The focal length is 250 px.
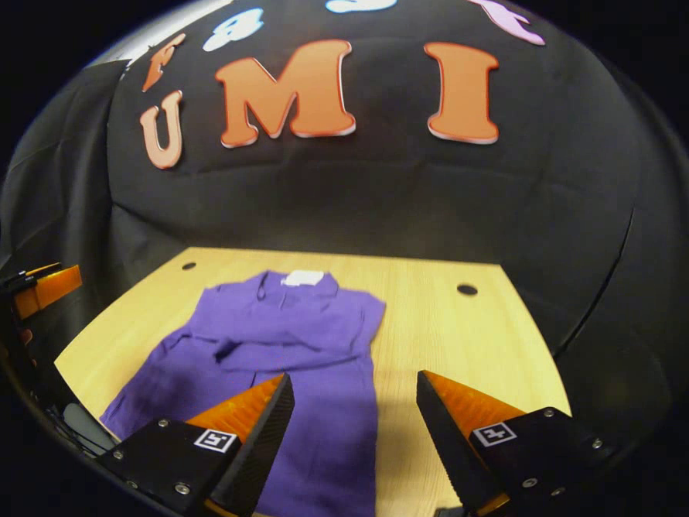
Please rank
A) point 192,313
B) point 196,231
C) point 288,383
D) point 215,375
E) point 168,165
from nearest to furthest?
point 288,383 < point 215,375 < point 192,313 < point 168,165 < point 196,231

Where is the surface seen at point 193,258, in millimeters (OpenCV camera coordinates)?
(-536, -10, 774)

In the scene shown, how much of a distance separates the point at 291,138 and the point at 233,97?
21.7cm

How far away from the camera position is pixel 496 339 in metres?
0.38

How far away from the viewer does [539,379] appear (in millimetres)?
269

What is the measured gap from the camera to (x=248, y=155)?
1.854 ft

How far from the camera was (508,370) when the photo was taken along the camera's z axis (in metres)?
0.31

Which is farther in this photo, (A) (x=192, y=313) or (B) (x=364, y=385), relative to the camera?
(A) (x=192, y=313)

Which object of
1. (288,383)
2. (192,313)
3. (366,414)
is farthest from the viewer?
(192,313)

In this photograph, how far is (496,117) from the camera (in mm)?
384

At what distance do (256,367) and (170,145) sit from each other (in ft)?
2.51

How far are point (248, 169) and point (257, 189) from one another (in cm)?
6.9

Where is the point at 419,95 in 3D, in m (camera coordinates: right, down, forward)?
(0.155, -0.391, 0.400)

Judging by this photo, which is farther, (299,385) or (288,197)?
(288,197)

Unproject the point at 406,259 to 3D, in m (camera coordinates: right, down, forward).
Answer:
(0.177, 0.003, 0.701)

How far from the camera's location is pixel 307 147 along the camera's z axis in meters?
0.53

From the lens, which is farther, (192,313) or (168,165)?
(168,165)

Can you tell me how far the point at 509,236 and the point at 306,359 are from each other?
1.980 ft

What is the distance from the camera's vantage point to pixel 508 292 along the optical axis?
1.721 ft

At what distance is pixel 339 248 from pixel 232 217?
35.1cm

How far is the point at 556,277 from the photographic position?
1.773ft

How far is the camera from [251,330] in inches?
16.12

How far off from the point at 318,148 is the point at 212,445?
596 mm
